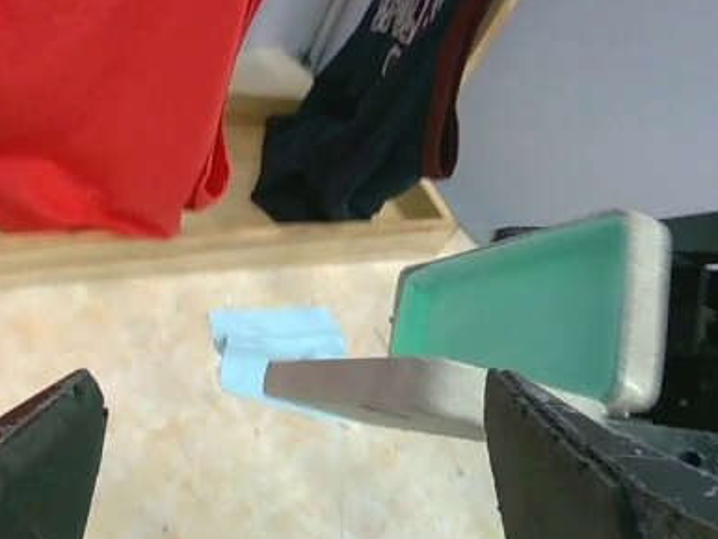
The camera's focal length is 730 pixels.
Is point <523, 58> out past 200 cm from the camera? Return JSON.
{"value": false}
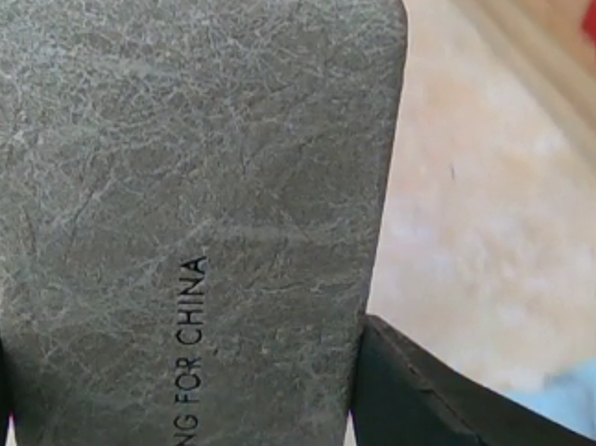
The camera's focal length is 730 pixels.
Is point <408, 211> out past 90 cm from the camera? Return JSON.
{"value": false}
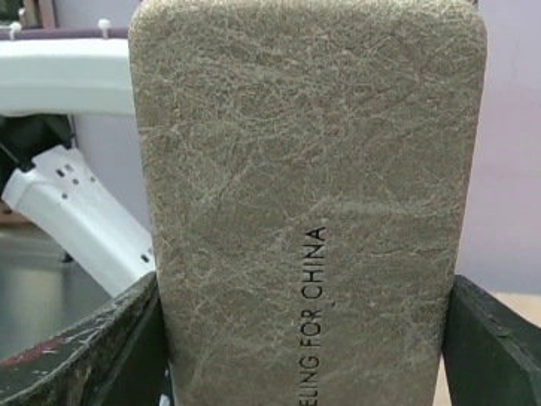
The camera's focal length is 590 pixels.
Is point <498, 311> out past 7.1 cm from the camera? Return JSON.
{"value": true}
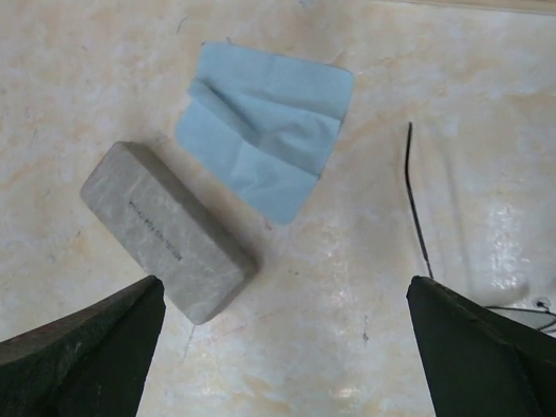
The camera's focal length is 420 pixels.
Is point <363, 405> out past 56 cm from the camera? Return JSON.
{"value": false}
